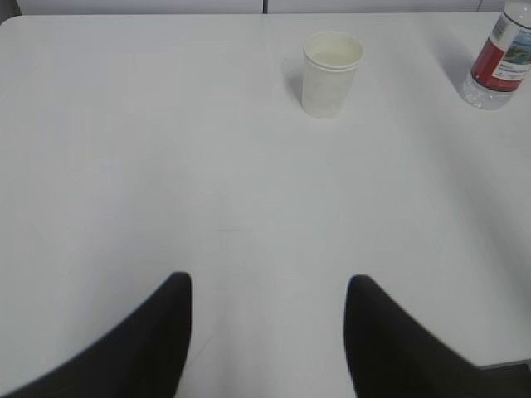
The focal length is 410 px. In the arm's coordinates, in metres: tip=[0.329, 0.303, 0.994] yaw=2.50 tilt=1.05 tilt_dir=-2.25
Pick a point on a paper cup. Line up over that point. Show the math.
Paper cup: pixel (332, 74)
Going straight down, the gripper lands: below the image
Error right in the image ≈ 0.080 m
Error up in the image ≈ 0.333 m
Image right, in the arm's axes = (cos(yaw), sin(yaw)) = (cos(2.50), sin(2.50)) = (-0.801, 0.598)
Image up, in the arm's axes = (-sin(yaw), cos(yaw)) = (-0.598, -0.801)
Move = error right * image right + error up * image up = 0.080 * (-0.801, 0.598) + 0.333 * (-0.598, -0.801) = (-0.263, -0.219) m
Target = tip + move = (0.329, 0.303) + (-0.263, -0.219) = (0.066, 0.084) m
Distance to move = sqrt((-0.263)^2 + (-0.219)^2) = 0.342 m
Already lined up (within 0.02 m)? 0.342 >= 0.02, so no
